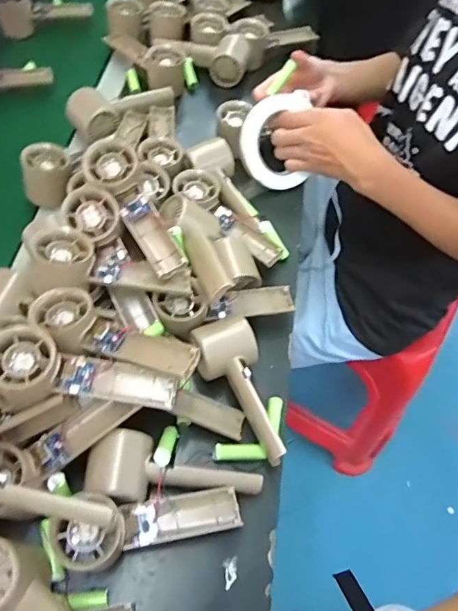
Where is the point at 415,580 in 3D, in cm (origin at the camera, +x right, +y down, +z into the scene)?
(47.1, 69.8, 118.4)

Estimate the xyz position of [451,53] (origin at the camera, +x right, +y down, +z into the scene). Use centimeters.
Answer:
(25.7, -29.0, 59.5)

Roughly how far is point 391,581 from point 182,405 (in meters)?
1.047

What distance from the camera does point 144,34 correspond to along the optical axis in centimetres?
85.1

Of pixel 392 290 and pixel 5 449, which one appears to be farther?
pixel 392 290

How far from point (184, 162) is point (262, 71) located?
12.34 inches

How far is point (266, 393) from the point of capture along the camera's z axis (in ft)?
1.662

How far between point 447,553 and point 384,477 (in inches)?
8.83

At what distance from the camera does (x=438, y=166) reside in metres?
0.618

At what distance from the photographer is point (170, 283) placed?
508mm

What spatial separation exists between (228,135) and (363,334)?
37.8 cm

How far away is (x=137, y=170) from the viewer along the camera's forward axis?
0.515m

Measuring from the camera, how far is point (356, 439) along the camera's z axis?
3.693 ft

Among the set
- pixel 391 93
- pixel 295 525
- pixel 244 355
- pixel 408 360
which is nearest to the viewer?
pixel 244 355

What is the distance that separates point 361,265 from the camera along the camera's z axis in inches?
30.65

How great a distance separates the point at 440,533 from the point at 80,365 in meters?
1.155

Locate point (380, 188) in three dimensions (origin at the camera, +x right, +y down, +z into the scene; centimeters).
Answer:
(19.0, -14.5, 62.6)

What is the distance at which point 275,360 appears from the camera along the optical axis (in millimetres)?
537

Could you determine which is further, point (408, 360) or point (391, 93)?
point (408, 360)

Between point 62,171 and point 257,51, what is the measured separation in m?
0.422

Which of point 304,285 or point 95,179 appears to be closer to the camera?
point 95,179

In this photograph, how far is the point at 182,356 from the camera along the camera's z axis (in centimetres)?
41.6

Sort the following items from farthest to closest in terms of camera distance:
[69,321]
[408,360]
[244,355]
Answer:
[408,360] > [244,355] > [69,321]
